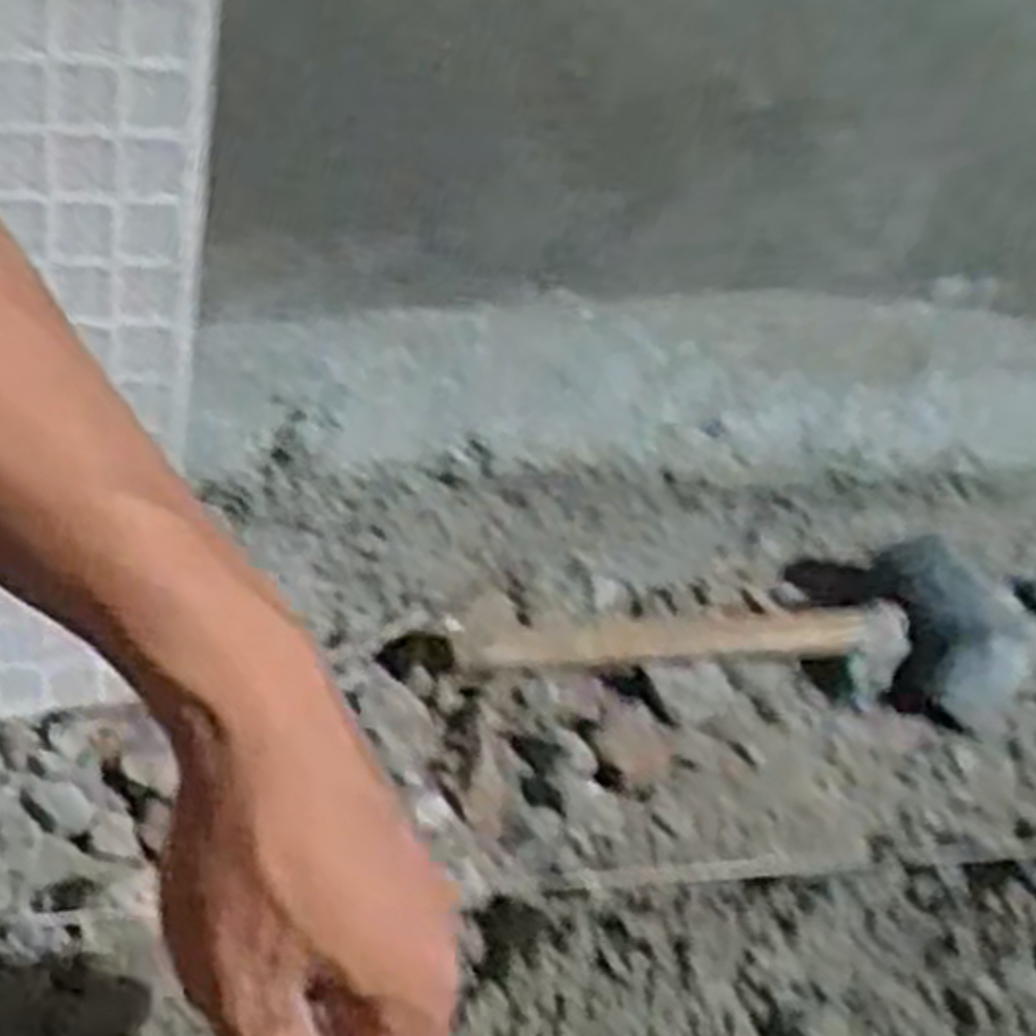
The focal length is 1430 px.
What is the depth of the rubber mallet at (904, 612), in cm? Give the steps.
Endpoints: (469, 604), (1033, 674)
Actual size: about 29.5 cm
Apparent size = sqrt((1033 - 469)^2 + (674 - 604)^2) = 568 px
Depth = focal length * actual size / apparent size = 1430 * 29.5 / 568 = 74.3 cm
